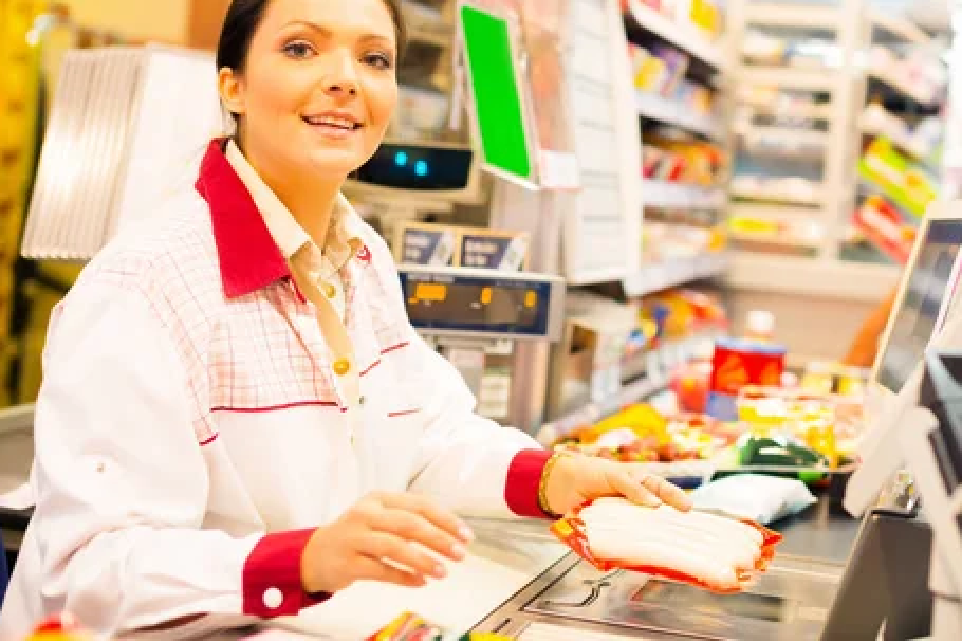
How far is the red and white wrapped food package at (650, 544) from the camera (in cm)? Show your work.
Edge pixels: (555, 521), (771, 561)
Actual size ≈ 29.2 cm
Apparent size = √((771 - 555)² + (561 - 521)²) = 220 px
Focal length ≈ 1320 px
Distance from the camera = focal length × actual size / apparent size = 1320 × 29.2 / 220 = 175.2 cm
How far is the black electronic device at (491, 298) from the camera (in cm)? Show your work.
Edge pixels: (403, 298), (564, 307)
Actual size ≈ 33.6 cm
Apparent size = √((564 - 403)² + (307 - 298)²) = 161 px
Distance from the camera = focal length × actual size / apparent size = 1320 × 33.6 / 161 = 275.5 cm
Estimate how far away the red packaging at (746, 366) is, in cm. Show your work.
Edge pixels: (711, 366), (784, 366)
Actual size ≈ 20.0 cm
Apparent size = 784 - 711 = 73 px
Distance from the camera = focal length × actual size / apparent size = 1320 × 20.0 / 73 = 361.6 cm
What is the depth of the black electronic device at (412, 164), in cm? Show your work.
Edge pixels: (351, 175), (469, 181)
Actual size ≈ 27.0 cm
Apparent size = √((469 - 351)² + (181 - 175)²) = 118 px
Distance from the camera = focal length × actual size / apparent size = 1320 × 27.0 / 118 = 302.0 cm
